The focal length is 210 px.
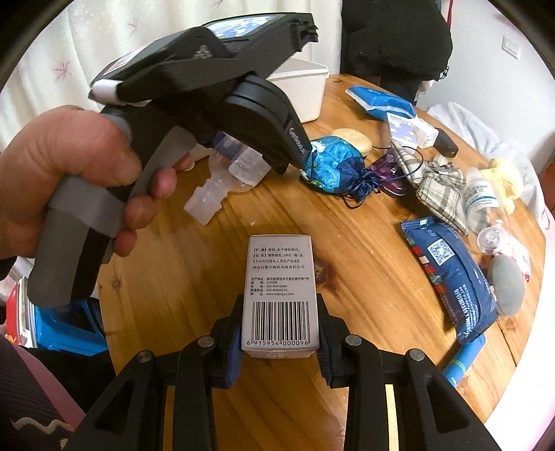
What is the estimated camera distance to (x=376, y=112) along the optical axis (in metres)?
0.250

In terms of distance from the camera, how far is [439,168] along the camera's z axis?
18.6 cm

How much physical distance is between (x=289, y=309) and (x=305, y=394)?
0.074 meters

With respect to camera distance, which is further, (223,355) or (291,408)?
(291,408)

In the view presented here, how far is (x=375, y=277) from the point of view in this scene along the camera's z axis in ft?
0.497

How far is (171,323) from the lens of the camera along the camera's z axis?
0.457 ft

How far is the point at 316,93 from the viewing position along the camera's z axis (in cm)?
22.9

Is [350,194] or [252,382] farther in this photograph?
[350,194]

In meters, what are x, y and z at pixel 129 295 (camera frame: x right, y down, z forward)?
(-0.134, 0.045, 0.150)

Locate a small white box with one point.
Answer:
(280, 295)

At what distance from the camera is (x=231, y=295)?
151mm

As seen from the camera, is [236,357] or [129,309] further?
[129,309]

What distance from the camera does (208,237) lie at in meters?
0.178

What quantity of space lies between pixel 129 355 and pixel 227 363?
127mm

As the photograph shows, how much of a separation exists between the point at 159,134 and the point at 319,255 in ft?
0.446

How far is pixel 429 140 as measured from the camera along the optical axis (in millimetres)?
231

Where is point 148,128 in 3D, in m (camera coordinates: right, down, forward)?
(-0.055, -0.048, 0.067)

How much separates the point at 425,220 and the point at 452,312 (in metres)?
0.082
